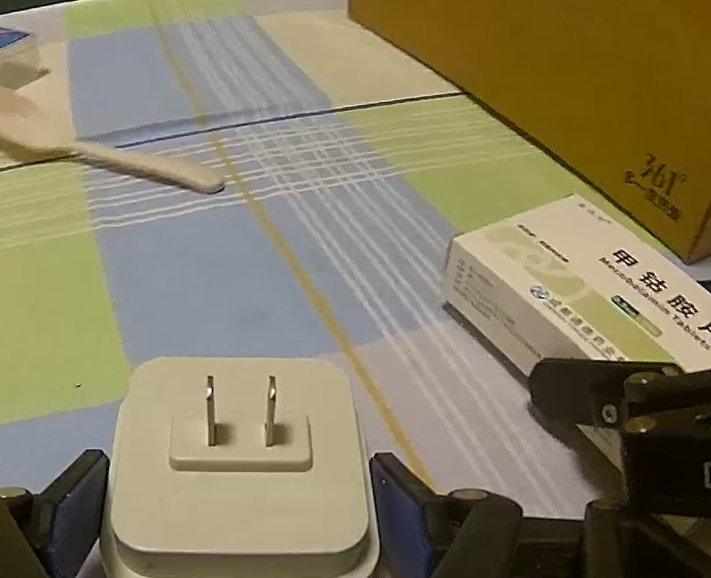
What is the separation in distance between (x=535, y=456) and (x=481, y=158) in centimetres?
18.9

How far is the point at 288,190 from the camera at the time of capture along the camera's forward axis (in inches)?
11.57

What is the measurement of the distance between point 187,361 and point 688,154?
23.6 cm

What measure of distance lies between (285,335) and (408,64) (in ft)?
0.906

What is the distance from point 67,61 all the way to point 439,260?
0.300 m

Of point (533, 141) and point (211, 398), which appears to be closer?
point (211, 398)

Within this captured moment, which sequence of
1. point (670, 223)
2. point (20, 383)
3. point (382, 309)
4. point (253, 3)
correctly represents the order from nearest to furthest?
point (20, 383)
point (382, 309)
point (670, 223)
point (253, 3)

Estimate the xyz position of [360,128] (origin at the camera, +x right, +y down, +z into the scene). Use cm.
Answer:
(0.4, -8.8, 34.8)

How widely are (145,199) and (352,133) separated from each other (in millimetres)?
121

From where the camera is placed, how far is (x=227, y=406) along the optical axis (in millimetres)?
143

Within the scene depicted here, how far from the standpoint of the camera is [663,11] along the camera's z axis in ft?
0.810

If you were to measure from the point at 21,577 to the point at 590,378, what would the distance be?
15.1 centimetres

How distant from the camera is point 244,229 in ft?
0.875

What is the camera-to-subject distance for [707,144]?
251mm

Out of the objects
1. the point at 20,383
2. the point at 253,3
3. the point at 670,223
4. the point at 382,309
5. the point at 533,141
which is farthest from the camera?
the point at 253,3

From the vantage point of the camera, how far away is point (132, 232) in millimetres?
258

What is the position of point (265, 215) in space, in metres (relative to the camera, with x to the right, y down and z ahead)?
(-0.038, -0.032, 0.276)

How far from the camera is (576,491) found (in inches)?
7.19

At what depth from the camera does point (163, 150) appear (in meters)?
0.312

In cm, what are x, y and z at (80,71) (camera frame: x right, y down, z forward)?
(-17.7, -14.7, 38.3)

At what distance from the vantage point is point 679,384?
0.137 metres

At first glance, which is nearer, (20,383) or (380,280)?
(20,383)

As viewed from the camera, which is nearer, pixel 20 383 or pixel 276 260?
pixel 20 383
